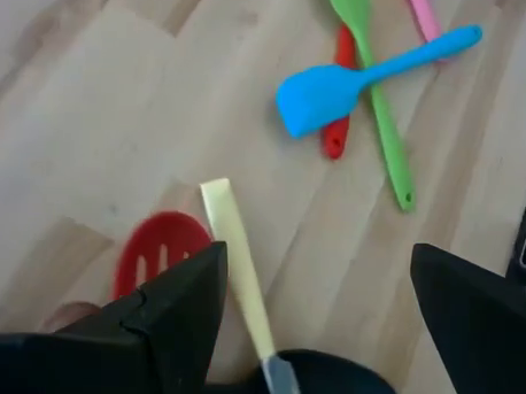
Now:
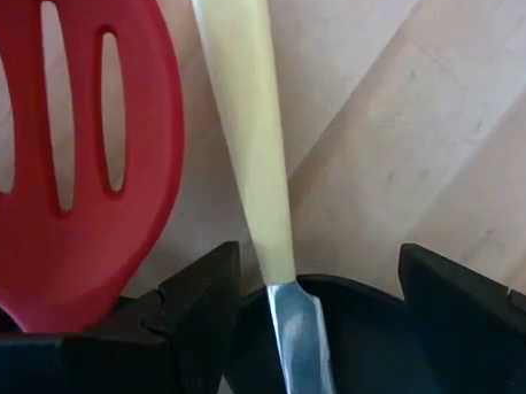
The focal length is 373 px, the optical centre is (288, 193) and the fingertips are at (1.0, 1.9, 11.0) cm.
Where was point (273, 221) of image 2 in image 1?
[258, 316]
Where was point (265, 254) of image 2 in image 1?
[257, 339]
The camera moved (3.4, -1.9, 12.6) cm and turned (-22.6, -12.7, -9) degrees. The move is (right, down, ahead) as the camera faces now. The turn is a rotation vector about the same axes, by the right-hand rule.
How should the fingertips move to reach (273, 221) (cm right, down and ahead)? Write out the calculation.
Same point in image 1: (258, 316)
Lens distortion: small
With the camera's turn undone = (258, 316) rotated by (22.6, 12.7, 9) degrees = (335, 165)
Disparity in x = 335 − 273 = 62 px
Pixels from centre = 335 − 288 = 47 px
Depth = (focal length × move right − pixels from centre × move ahead) / disparity = (373 × 3.4 − 47 × 12.6) / 62 = (1268.2 − 592.2) / 62 = 676 / 62 = 10.9 cm
Right of the camera = (x − centre x) × depth / focal length = (273 − 288) × 10.9 / 373 = -0.4 cm
Down from the camera = (y − centre y) × depth / focal length = (221 − 193) × 10.9 / 373 = 0.8 cm
From the fingertips = (right, down, depth) − fingertips = (-0.4, 0.8, 10.9) − (1.0, 1.9, 11.0) = (-1.4, -1.1, -0.1) cm
Between the fingers? maybe
